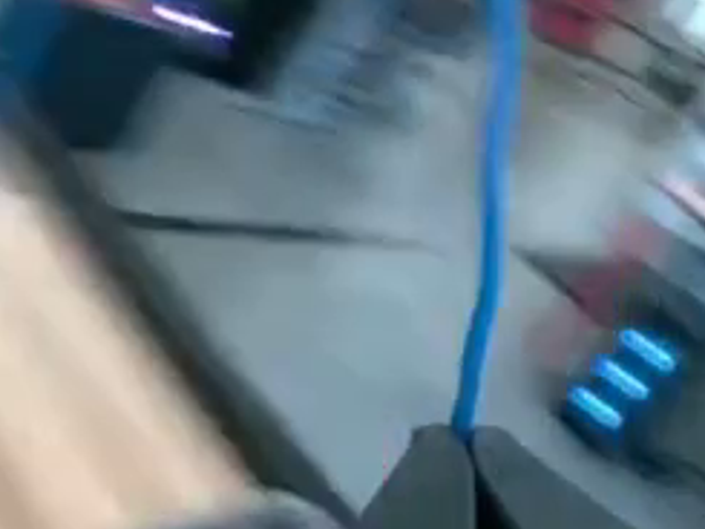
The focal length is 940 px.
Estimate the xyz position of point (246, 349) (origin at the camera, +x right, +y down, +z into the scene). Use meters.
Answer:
(-0.247, 0.201, 2.183)

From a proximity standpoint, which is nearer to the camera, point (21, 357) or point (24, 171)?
point (21, 357)

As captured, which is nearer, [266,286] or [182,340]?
[182,340]

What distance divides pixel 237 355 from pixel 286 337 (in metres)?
0.22

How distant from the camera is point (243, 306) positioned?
7.635ft

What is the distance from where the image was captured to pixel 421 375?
2563 mm

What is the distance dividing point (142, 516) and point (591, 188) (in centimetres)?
375.3

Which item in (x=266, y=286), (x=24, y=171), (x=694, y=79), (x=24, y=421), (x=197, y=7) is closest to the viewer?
(x=24, y=421)

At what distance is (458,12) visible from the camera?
3.77 metres

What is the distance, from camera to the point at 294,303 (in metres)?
2.49

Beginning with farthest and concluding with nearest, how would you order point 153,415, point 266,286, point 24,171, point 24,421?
1. point 266,286
2. point 24,171
3. point 153,415
4. point 24,421

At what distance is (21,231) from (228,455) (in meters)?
0.21

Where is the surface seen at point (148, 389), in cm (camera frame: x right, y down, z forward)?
(-12.5, 7.7, 57.1)

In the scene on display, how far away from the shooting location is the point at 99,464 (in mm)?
498

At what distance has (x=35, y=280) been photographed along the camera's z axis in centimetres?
59.5

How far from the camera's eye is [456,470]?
3.47 inches

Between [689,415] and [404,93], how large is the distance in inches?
72.88

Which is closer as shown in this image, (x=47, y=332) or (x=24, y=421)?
(x=24, y=421)

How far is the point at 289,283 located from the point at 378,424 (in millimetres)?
514

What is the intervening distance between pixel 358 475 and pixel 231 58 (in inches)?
74.25

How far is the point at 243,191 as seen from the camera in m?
2.86

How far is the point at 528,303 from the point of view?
3467mm

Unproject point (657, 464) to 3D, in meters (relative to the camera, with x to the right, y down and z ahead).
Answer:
(0.998, 0.654, 2.969)
